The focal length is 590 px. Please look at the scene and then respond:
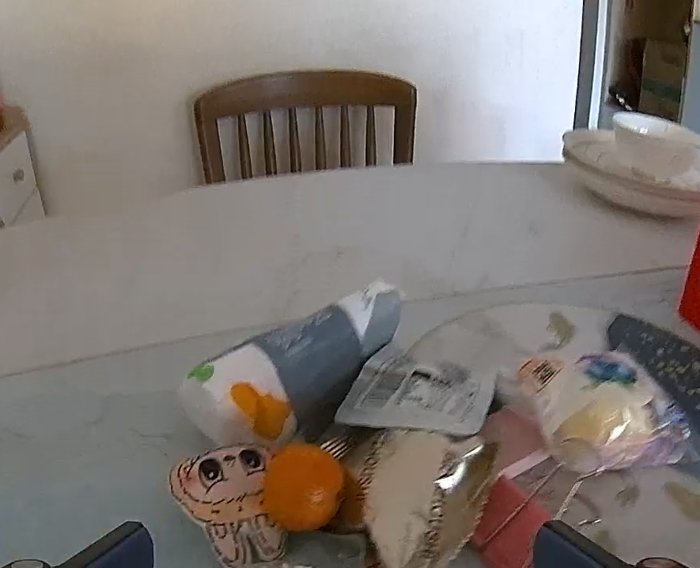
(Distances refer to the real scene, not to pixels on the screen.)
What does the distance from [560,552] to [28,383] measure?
1.174 ft

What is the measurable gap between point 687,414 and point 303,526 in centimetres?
24.6

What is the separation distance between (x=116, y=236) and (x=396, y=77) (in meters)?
0.81

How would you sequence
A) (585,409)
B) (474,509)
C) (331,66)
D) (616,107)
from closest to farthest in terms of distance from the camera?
(474,509)
(585,409)
(331,66)
(616,107)

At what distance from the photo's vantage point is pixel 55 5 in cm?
101.4

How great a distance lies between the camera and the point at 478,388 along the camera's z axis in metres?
0.30

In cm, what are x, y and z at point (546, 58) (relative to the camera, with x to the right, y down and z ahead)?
(48.1, -57.8, 134.9)

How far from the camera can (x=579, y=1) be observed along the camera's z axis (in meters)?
1.29

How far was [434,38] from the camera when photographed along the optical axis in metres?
1.27

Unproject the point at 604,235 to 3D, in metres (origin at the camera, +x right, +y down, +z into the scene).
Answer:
(0.246, -0.055, 0.541)

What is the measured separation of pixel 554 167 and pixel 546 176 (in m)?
0.05

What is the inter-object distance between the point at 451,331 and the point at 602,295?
13.9 centimetres

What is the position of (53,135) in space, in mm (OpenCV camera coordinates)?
(-629, -343, 1141)

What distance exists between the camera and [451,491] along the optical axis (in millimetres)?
228

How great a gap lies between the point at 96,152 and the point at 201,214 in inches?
29.74

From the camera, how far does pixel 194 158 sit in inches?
49.49

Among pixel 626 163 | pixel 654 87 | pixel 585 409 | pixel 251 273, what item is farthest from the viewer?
pixel 654 87

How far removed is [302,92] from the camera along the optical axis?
3.924 ft

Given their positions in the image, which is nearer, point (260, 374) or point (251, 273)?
point (260, 374)

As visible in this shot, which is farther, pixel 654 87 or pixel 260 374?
pixel 654 87

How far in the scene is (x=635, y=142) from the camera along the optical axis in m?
0.58

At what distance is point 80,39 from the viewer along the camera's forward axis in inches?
41.98

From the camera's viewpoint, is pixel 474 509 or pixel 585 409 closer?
pixel 474 509
